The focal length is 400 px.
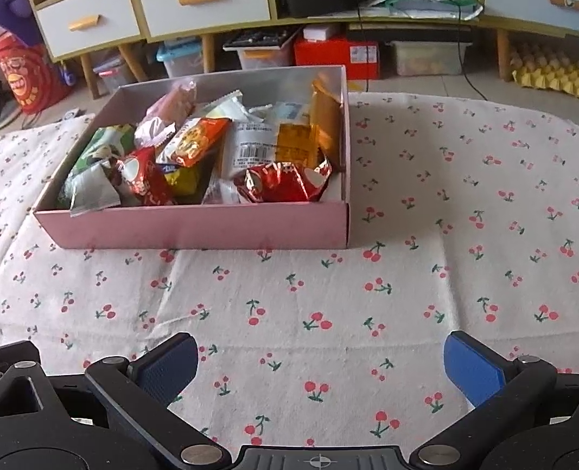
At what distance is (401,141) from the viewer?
0.36 metres

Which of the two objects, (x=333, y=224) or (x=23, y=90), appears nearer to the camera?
(x=333, y=224)

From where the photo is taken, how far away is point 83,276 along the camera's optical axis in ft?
0.97

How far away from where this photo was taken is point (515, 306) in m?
0.23

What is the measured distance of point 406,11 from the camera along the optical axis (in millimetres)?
872

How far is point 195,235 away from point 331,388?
0.14 meters

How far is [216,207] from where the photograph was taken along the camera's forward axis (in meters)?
0.26

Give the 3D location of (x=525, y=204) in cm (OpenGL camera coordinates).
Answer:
(19.2, 2.5, -29.1)

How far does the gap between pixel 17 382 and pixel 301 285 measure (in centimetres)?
21.1

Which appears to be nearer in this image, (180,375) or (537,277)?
(180,375)

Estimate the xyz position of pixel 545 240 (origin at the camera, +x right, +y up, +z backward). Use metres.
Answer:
(0.193, -0.004, -0.265)

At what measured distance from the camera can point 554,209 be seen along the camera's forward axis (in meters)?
0.28

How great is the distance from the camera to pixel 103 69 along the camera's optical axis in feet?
3.85

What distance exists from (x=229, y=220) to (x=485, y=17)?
952 mm

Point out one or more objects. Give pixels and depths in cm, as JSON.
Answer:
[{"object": "red crinkled pack", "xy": [283, 181], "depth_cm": 26.6}, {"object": "pink box", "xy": [191, 230], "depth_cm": 28.4}, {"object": "cherry-print tablecloth", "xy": [430, 277], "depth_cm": 26.1}]

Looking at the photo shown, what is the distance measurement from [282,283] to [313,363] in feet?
0.21

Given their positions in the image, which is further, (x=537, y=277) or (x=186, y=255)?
(x=186, y=255)

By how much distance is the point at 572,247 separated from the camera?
10.07 inches
